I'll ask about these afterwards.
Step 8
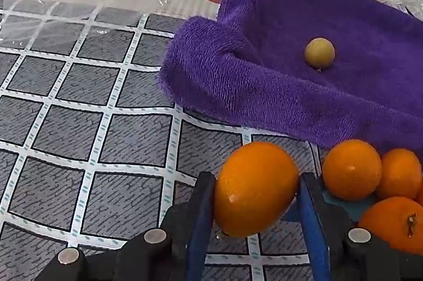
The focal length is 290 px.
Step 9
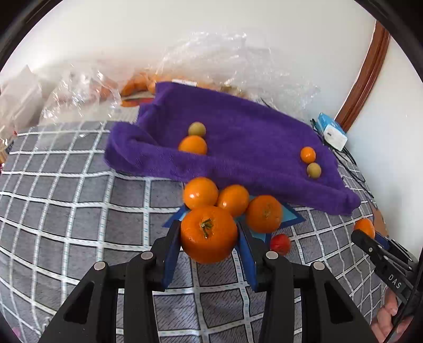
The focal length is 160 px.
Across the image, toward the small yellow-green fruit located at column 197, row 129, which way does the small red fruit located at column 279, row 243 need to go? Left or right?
left
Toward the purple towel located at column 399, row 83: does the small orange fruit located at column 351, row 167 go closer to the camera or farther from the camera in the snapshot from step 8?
farther
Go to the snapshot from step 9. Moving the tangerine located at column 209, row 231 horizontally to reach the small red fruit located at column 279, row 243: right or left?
right
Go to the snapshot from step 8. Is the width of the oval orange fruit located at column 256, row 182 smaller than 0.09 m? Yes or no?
yes
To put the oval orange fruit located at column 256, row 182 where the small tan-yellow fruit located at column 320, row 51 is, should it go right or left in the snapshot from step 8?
right
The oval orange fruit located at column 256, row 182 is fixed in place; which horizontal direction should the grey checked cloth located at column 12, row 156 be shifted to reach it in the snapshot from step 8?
right
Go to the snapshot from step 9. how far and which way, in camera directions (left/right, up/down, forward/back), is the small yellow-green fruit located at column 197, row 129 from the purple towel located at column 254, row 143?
left: 0.091 m, then up: 0.008 m, then back: 0.043 m
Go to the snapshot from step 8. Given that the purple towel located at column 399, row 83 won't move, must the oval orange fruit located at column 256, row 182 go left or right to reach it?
right
